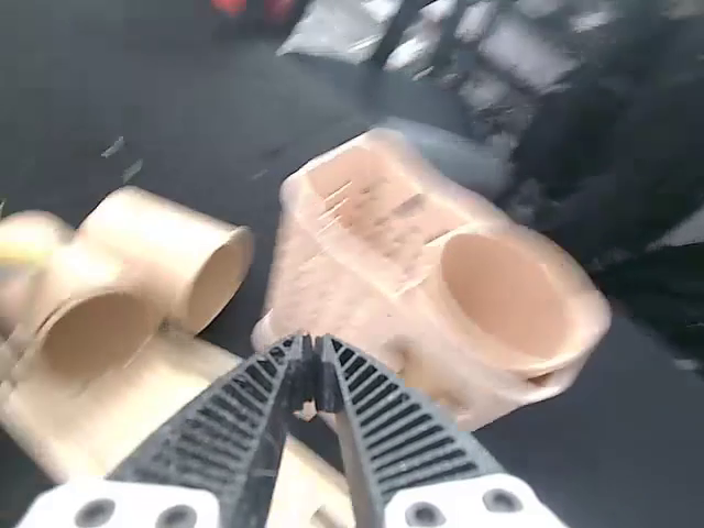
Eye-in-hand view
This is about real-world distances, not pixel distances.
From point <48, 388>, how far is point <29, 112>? Around 24.2 centimetres.
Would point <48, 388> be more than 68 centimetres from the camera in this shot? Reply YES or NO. NO
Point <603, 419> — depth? Approximately 39.1 centimetres.
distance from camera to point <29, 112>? The camera is 40.7 centimetres from point <29, 112>.
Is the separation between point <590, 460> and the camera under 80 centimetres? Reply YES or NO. YES
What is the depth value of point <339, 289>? I'd estimate 27.0 centimetres.
